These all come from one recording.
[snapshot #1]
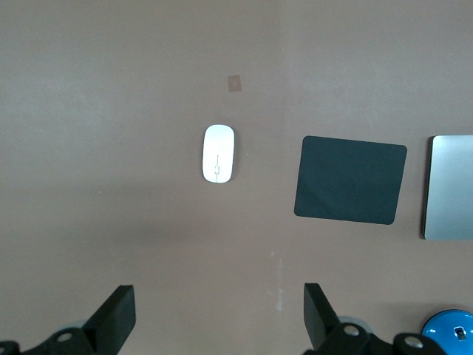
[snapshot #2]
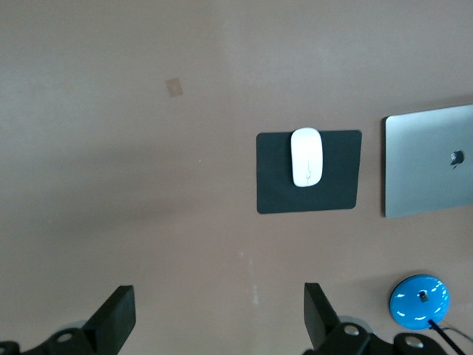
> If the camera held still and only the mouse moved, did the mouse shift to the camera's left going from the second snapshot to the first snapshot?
yes
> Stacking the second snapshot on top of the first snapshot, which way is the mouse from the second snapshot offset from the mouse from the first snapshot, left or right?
right
